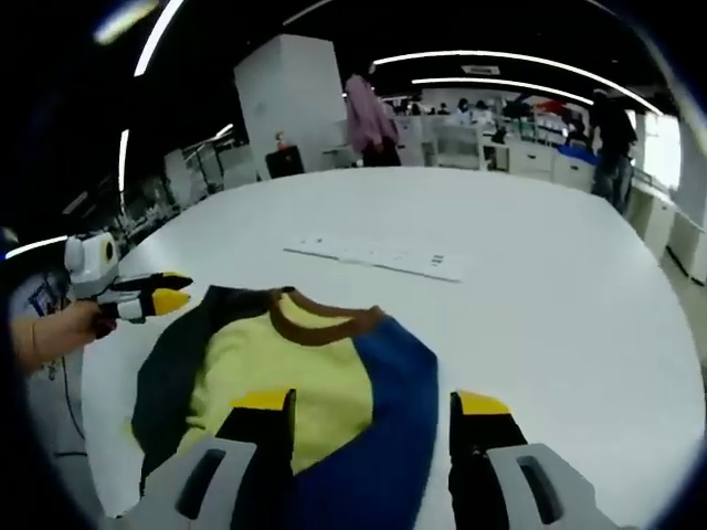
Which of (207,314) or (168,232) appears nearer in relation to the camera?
(207,314)

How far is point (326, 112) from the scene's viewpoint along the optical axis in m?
2.348

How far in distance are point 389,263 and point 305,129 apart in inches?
104.15

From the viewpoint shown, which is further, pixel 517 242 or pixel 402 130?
pixel 402 130

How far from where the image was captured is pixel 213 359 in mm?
206

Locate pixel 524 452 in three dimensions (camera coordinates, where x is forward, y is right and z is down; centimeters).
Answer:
(4.6, 4.9, 5.2)

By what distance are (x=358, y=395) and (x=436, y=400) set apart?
0.189 ft

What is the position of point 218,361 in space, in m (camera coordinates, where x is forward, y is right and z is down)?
(0.203, -0.157, 0.082)

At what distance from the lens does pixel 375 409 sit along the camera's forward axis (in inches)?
5.91

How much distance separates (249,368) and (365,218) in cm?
33.4

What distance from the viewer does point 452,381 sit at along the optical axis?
0.163 metres

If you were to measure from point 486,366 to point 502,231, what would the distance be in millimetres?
250

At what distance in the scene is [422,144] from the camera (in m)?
1.801

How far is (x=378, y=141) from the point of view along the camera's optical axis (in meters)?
1.408

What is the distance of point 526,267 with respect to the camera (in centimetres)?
24.9

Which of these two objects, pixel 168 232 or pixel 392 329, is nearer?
pixel 392 329

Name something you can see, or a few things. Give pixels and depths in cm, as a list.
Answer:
- long white flat strip (376,256): 31.7 cm
- table (552,276): 22.7 cm
- shirt (287,364): 19.3 cm

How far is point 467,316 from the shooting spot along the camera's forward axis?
21.0 centimetres
